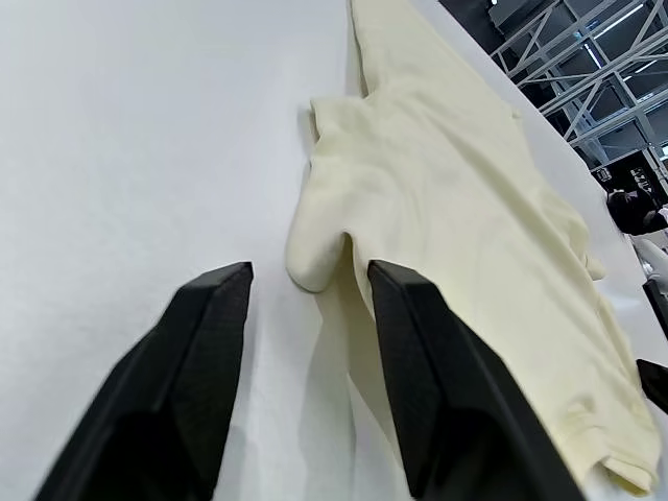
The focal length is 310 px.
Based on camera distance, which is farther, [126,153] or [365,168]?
[365,168]

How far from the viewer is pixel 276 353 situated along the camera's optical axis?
0.105 meters

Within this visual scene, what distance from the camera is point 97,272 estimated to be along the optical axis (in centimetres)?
8.9

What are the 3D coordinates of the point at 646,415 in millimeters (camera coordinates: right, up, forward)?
(261, -127, 261)

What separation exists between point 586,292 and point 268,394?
323mm

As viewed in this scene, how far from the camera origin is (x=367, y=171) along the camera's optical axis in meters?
0.169

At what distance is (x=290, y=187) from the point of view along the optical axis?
13.9 centimetres

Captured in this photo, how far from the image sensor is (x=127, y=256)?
95 millimetres

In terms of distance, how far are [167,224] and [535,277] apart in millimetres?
263

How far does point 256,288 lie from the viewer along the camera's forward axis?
112 mm

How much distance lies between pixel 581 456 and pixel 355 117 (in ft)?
0.774

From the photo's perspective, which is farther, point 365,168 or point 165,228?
point 365,168

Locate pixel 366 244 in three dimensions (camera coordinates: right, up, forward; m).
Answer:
(0.013, 0.009, 0.131)

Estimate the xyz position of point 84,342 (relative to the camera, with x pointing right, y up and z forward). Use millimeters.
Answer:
(-65, -20, 81)

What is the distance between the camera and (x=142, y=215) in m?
0.103

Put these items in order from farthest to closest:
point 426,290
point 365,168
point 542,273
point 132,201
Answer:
point 542,273
point 365,168
point 132,201
point 426,290

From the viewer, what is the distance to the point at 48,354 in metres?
0.076

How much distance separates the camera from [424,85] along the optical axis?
27.2 centimetres

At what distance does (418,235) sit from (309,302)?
0.271 feet

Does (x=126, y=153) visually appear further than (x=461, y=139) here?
No

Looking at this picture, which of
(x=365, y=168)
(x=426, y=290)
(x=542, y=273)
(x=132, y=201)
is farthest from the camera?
(x=542, y=273)

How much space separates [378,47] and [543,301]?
0.779ft

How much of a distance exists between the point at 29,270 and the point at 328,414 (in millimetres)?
94
